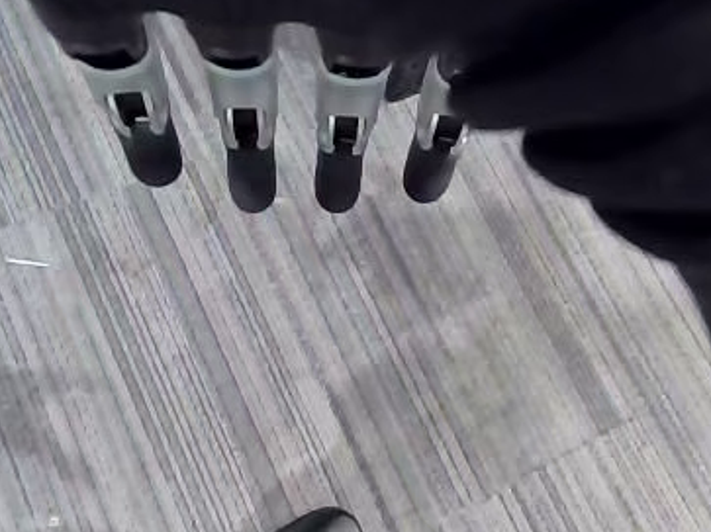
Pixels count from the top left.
Give me the direct distance from the spot at 568,266 to the spot at 373,462. Give it in mm. No need to be exact.

That's roughly 331 millimeters.

In the actual world, the spot at 294,486 is how far from the spot at 140,443? Give it in mm. No need to be exact.

roughly 168 millimeters

distance from camera to the spot at 373,462? Give it in mm. No need to be exact.

I'd estimate 644 millimeters.

How far into the scene is the spot at 294,486, counting from the camera? Give it in mm. No need to be exact.

It's roughly 624 millimeters from the lens.

How far away from the viewer does the spot at 568,266 sit? Give it in mm. No need to be exact.

I'd estimate 749 millimeters.

The spot at 167,198 nearer to the lens than the spot at 661,208? (Y/N)

N

Find the distance between the spot at 143,206 and the camera. Give it in mm. No need to be exact.

680 millimeters.

Distance from the spot at 661,208 to the spot at 167,198? Give it in mm. No need to be exact.

Roughly 662 millimeters in a straight line.

